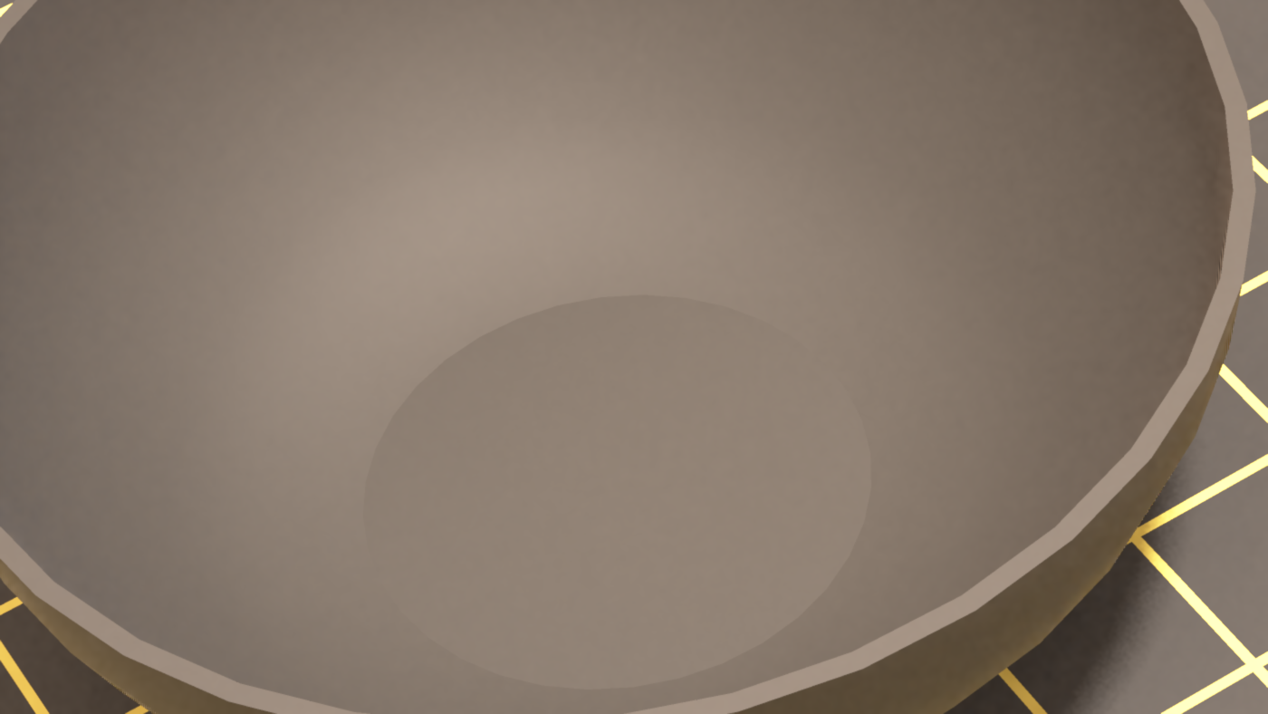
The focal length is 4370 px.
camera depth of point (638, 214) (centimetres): 67
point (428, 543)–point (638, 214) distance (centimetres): 7
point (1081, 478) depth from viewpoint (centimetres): 61
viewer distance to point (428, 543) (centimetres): 64
